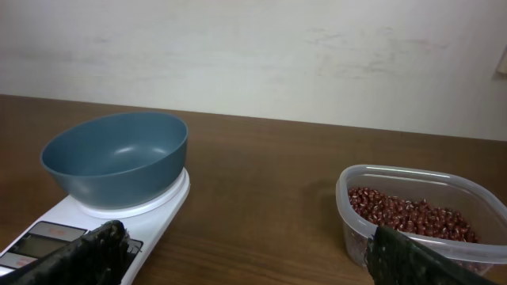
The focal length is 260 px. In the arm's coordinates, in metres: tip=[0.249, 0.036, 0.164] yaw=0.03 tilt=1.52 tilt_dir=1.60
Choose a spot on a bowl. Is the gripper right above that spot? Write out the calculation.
Bowl: pixel (113, 159)
Where the gripper would land: below the image
Offset right in the image ≈ -0.211 m
Offset up in the image ≈ 0.259 m
Image right, in the arm's axes = (cos(yaw), sin(yaw)) = (cos(0.03), sin(0.03)) = (1.000, 0.030)
Image up, in the arm's axes = (-sin(yaw), cos(yaw)) = (-0.030, 1.000)
Move = offset right * image right + offset up * image up = -0.211 * (1.000, 0.030) + 0.259 * (-0.030, 1.000) = (-0.219, 0.253) m
New position = tip + move = (0.249, 0.036) + (-0.219, 0.253) = (0.030, 0.289) m
Length of the move = sqrt((-0.219)^2 + 0.253^2) = 0.335 m
Lined up (within 0.02 m)? 0.335 >= 0.02, so no
